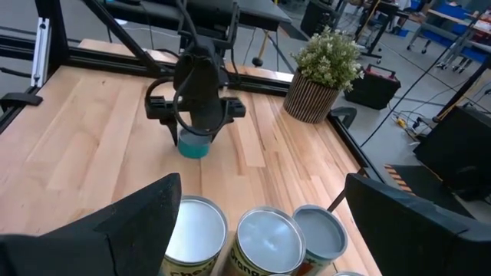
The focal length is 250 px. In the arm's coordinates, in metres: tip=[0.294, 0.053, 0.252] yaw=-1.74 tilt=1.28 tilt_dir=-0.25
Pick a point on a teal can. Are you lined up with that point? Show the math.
Teal can: at (193, 144)
Going straight down, the gripper lands: below the picture
Error right in the picture ≈ -0.051 m
Error up in the picture ≈ 0.293 m
Picture right, in the arm's axes = (cos(yaw), sin(yaw)) = (cos(-1.74), sin(-1.74)) = (-0.168, -0.986)
Picture up, in the arm's axes = (-sin(yaw), cos(yaw)) = (0.986, -0.168)
Move = error right × picture right + error up × picture up = -0.051 × (-0.168, -0.986) + 0.293 × (0.986, -0.168) = (0.297, 0.001) m
New position = tip + move = (0.294, 0.053) + (0.297, 0.001) = (0.591, 0.054) m
Length of the move = √(0.297² + 0.001²) = 0.297 m
Lined up (within 0.02 m)? 0.297 ≥ 0.02, so no
